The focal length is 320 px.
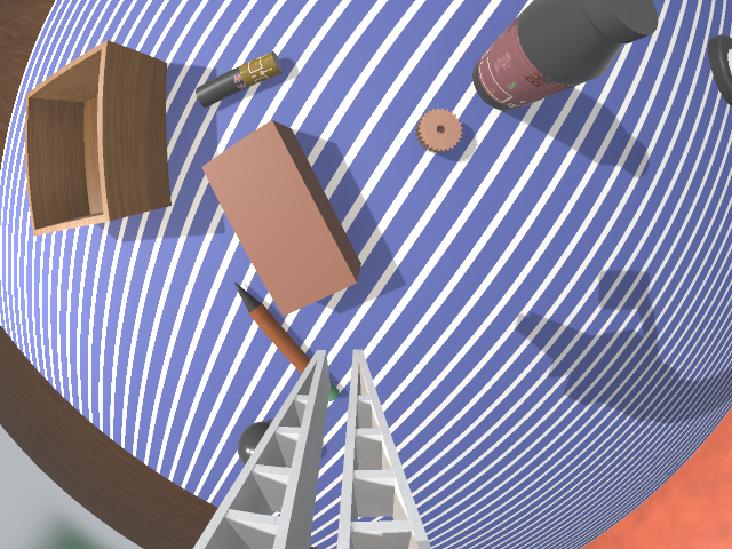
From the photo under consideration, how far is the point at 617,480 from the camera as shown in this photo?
13.07 inches

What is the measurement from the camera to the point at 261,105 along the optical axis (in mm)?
208

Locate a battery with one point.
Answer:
(239,79)

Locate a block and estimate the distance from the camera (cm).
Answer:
(283, 217), 19.0 cm

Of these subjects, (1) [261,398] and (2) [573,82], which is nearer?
(2) [573,82]

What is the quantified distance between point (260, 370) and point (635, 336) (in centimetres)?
38.3

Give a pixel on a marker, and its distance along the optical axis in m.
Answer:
(279, 335), 0.250 m

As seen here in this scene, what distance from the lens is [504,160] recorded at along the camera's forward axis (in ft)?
0.694

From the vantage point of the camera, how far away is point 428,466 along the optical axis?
0.310m

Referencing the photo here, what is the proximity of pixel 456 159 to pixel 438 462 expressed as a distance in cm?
30.6

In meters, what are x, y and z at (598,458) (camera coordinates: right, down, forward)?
(0.321, 0.253, 0.309)

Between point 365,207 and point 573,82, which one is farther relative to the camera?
point 365,207

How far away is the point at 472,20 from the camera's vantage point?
0.584ft

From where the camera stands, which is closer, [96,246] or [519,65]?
[519,65]

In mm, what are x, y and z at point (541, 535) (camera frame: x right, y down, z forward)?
(316, 470, 380)

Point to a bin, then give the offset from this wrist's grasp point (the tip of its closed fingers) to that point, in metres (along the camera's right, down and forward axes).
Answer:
(119,140), offset (-0.162, -0.120, 0.070)

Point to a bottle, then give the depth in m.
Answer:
(558, 48), 0.094 m

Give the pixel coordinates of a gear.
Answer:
(445,125)

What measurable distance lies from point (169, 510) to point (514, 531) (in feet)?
7.855

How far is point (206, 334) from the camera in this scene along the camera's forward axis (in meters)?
0.270

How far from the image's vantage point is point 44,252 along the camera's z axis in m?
0.257

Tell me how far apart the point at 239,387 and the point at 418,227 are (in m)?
0.225

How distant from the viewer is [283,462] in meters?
0.061
